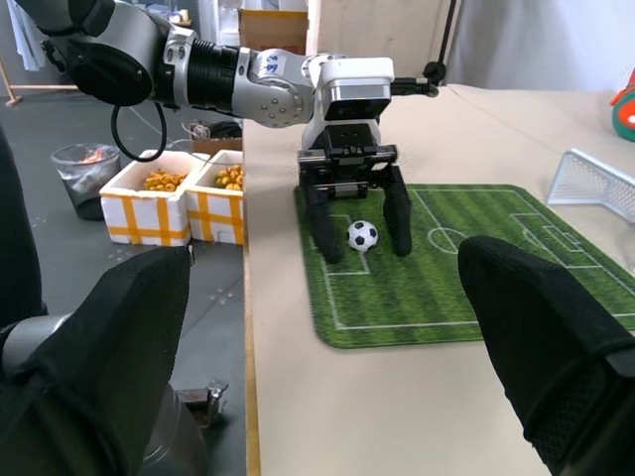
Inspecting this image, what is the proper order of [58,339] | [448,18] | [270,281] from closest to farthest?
[58,339], [270,281], [448,18]

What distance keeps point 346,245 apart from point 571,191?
0.792 feet

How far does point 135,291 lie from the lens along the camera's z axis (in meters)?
0.072

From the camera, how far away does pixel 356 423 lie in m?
0.176

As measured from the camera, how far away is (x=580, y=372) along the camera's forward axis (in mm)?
61

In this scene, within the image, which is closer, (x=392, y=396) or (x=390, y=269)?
(x=392, y=396)

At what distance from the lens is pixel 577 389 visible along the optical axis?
0.062 metres

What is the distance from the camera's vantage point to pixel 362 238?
0.282 meters

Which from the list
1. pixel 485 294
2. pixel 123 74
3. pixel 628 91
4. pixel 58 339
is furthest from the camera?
pixel 628 91

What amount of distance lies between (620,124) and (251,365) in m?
0.635

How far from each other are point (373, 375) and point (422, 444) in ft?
0.131

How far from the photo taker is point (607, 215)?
35.9 centimetres

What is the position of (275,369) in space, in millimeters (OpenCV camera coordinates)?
(-18, 68, 199)

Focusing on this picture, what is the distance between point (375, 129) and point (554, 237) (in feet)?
0.565

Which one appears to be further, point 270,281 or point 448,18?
point 448,18

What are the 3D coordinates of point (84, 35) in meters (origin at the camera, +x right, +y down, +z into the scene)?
(-0.171, -0.153, 0.293)

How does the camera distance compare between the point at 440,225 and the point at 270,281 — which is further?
the point at 440,225

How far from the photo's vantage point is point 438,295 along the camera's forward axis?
0.251 m

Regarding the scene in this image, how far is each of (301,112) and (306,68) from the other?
0.037m

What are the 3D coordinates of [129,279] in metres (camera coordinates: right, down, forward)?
(-0.035, 0.008, 0.074)

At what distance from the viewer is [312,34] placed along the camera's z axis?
141.6 centimetres

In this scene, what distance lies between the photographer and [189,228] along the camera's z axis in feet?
5.454

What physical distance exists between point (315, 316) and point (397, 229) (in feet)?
0.326
